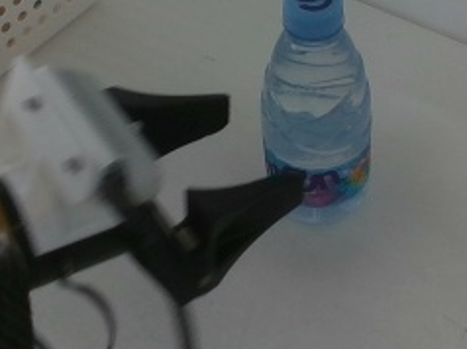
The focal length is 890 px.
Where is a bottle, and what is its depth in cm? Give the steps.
Location: (314, 99)
Endpoints: (261, 102), (369, 102)
Size in pixels = 369 - 261 = 108 px
Actual size ≈ 5.9 cm
Distance from the camera = focal length * actual size / size in pixels = 890 * 5.9 / 108 = 48.6 cm
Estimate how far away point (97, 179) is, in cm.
38.3
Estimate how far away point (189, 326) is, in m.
0.499
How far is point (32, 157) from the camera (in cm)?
39.1
